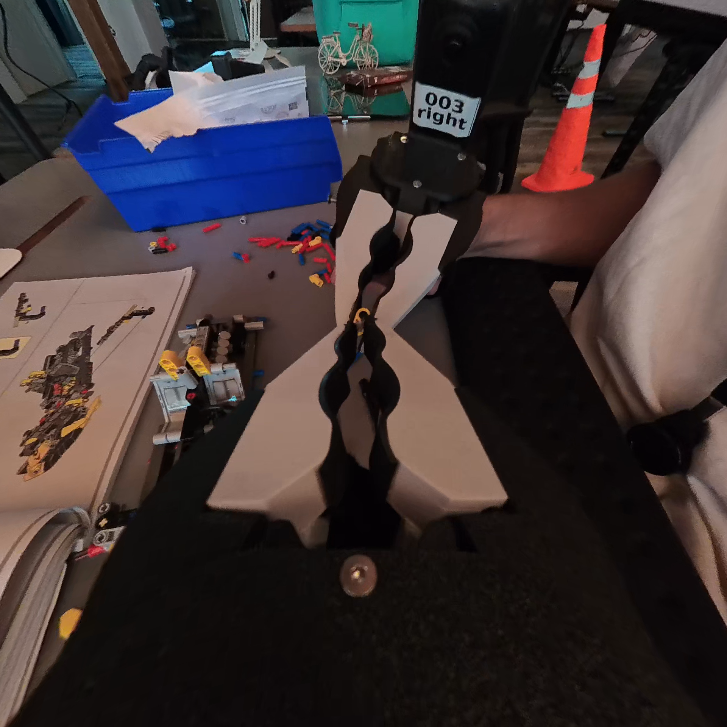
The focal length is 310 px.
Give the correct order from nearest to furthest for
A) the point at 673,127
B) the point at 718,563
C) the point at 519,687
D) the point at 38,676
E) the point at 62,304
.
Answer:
the point at 519,687 → the point at 38,676 → the point at 718,563 → the point at 673,127 → the point at 62,304

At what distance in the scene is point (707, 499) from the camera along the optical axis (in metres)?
0.169

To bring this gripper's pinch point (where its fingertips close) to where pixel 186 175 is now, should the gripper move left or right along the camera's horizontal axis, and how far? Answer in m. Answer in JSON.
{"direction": "left", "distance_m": 0.210}

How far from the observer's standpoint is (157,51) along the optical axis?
12.304ft

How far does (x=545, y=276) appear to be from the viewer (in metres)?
0.338

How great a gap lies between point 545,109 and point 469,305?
3.921 m

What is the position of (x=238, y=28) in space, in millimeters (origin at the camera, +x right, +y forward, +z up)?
(-1976, 4815, 5281)

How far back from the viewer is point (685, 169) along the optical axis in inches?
7.07

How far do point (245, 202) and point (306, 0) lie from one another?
169.79 inches

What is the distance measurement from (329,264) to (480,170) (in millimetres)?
184

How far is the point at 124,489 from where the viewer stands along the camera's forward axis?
0.203 m

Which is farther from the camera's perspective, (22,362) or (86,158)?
(86,158)

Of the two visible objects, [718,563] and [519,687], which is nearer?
[519,687]

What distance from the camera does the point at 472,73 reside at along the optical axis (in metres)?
0.160

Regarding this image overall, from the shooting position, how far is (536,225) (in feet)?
0.957

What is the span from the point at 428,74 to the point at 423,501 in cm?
21.6

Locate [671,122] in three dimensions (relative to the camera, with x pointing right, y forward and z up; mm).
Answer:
(272, 269, 212)

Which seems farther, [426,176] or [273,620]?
[426,176]

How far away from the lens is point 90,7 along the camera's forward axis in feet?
9.039

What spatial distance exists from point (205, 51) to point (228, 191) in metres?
6.455

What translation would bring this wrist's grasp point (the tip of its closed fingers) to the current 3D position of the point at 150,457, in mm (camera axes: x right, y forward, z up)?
(-152, 64, -82)

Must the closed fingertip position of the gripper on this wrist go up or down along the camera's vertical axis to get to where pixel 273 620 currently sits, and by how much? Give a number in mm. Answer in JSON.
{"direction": "down", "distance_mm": 52}

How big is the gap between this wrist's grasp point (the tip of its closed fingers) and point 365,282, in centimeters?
4.3

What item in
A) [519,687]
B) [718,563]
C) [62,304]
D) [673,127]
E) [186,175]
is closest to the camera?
[519,687]

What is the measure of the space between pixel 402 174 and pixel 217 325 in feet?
0.612

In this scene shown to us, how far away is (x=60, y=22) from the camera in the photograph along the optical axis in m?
3.935

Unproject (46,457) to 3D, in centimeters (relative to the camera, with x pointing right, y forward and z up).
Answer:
(-22.0, 21.2, -6.5)
